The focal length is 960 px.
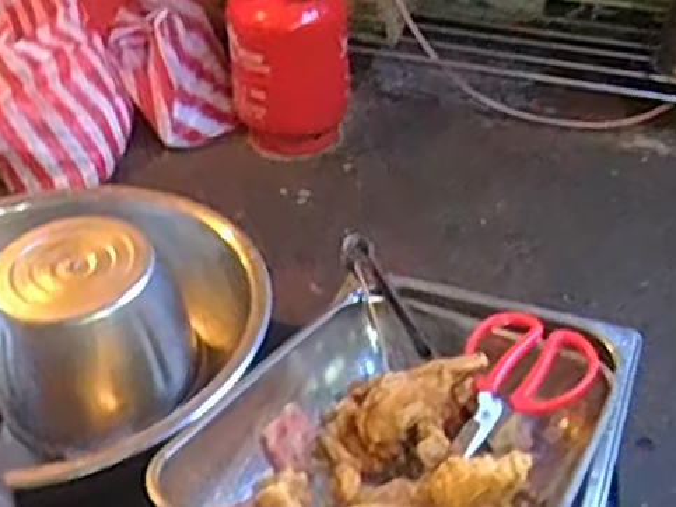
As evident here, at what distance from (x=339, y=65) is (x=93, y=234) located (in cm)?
154.1

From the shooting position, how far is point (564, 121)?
2.59m

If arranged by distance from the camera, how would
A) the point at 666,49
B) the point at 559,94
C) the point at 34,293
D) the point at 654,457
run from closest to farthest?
the point at 34,293 < the point at 654,457 < the point at 666,49 < the point at 559,94

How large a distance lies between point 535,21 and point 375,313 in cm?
205.8

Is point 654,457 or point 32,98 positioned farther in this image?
point 32,98

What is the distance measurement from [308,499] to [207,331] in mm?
273

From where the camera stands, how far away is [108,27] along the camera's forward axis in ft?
7.71

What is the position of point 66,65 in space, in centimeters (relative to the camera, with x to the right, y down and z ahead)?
(-62.7, -43.5, 224.5)

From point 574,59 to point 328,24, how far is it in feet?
2.48

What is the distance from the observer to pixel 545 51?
2.67 m

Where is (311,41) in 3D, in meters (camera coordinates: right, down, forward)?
(-0.062, -0.496, 2.254)

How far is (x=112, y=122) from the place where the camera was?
2267 mm

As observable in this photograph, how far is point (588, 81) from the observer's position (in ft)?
8.37

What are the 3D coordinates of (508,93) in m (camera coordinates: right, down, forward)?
(0.487, -0.457, 2.727)

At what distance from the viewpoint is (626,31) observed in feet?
8.34

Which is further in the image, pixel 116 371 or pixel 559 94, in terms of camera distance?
pixel 559 94

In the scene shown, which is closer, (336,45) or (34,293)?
(34,293)

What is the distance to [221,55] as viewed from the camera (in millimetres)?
2439

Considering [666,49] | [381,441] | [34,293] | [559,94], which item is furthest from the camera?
[559,94]

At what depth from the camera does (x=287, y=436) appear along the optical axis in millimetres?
735

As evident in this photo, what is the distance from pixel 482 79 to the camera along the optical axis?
2.84 metres

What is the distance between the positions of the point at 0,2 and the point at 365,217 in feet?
3.22

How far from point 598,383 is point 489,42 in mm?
2147
